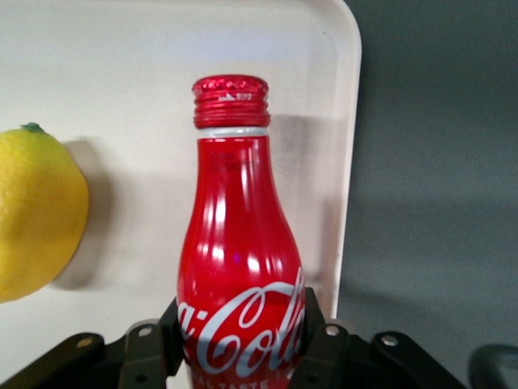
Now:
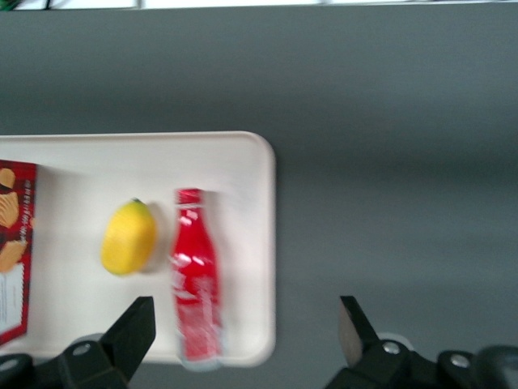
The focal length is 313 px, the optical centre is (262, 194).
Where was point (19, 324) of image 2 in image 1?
out of view
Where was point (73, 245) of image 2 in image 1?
out of view
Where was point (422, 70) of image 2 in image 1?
out of view
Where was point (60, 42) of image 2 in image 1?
out of view
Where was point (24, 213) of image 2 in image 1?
out of view
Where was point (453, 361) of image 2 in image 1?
on the gripper
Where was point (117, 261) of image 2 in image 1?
out of view
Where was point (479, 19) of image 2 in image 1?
out of view
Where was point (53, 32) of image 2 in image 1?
out of view
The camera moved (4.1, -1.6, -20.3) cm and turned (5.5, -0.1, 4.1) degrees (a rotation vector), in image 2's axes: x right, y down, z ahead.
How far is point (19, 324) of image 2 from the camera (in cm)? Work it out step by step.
Same point in image 1: out of view, so can't triangulate
Depth by eye ~ 37.1 cm
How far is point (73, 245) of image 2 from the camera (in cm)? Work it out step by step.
Same point in image 1: out of view, so can't triangulate
Depth by eye ~ 38.7 cm
